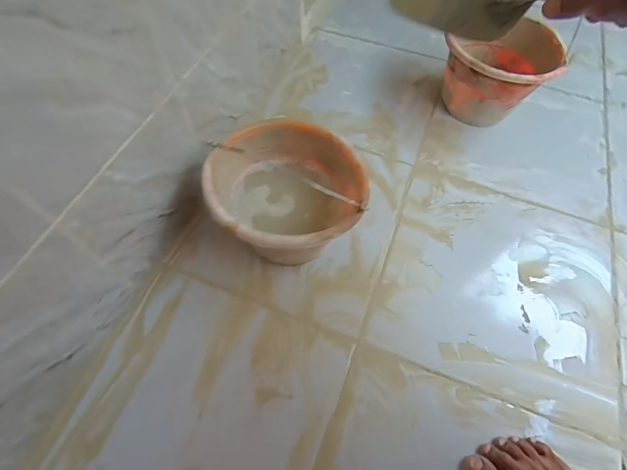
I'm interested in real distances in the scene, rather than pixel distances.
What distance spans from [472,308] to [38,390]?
642mm

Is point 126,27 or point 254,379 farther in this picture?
point 254,379

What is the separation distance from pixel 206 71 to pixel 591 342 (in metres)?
0.76

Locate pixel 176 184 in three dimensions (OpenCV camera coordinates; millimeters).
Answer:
(-227, -84, 567)

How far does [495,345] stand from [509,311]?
0.07 meters

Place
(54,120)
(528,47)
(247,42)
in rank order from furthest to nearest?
(528,47) → (247,42) → (54,120)

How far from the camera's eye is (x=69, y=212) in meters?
0.39

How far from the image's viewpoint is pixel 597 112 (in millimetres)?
839

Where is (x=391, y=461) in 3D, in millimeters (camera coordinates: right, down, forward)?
(108, 313, 473)

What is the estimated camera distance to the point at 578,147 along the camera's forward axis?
0.79 meters

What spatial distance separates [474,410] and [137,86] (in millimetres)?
648

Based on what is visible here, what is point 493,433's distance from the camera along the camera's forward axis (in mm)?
493

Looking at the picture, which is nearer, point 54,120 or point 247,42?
point 54,120

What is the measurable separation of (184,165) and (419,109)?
54.3cm

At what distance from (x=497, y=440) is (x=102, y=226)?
0.61 metres

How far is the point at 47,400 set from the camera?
0.45 meters

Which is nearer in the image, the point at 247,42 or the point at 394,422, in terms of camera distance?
the point at 394,422

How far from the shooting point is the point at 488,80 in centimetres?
68.9

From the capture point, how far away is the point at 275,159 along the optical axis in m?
0.60

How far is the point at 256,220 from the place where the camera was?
21.71 inches

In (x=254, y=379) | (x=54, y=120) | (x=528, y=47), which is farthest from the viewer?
(x=528, y=47)

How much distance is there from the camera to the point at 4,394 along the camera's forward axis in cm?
39.5

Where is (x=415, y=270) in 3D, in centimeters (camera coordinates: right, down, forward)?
(18.1, 6.4, 60.9)
